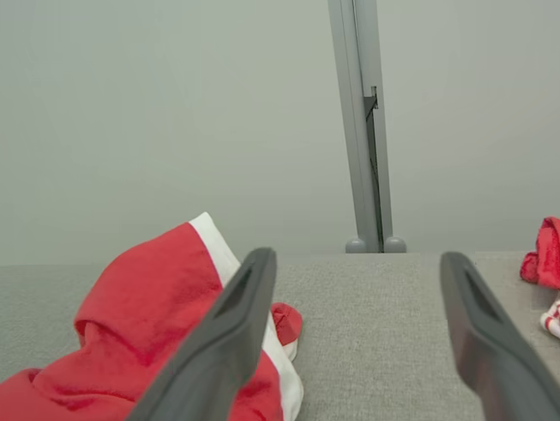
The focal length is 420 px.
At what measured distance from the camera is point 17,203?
3.167 ft

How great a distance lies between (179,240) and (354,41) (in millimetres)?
464

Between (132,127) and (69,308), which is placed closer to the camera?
(69,308)

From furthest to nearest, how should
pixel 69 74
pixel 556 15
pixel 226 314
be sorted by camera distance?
pixel 69 74 > pixel 556 15 > pixel 226 314

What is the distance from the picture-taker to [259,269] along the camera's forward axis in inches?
3.82

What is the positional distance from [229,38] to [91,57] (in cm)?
25.0

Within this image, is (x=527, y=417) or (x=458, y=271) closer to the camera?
(x=527, y=417)

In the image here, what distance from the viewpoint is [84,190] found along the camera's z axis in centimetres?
89.2

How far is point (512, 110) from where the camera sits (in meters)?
0.569

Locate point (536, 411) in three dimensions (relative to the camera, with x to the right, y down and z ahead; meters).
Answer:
(0.040, 0.032, 0.058)

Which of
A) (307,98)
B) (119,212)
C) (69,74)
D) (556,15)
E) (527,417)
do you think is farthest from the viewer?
(119,212)

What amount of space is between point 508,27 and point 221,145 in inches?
18.87

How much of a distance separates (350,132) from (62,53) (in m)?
0.500

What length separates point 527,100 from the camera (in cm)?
55.6

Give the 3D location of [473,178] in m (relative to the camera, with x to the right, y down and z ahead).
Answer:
(0.304, -0.053, 0.625)

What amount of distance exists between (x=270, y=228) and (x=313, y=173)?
138 millimetres

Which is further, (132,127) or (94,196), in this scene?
(94,196)

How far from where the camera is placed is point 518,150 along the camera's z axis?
585 mm

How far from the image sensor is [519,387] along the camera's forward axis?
6.3 cm

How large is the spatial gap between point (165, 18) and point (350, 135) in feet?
1.087

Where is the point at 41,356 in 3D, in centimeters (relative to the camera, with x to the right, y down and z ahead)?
(-19.1, 11.8, 36.8)

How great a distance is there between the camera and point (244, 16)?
0.655 m

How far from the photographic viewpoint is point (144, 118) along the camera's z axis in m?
0.781
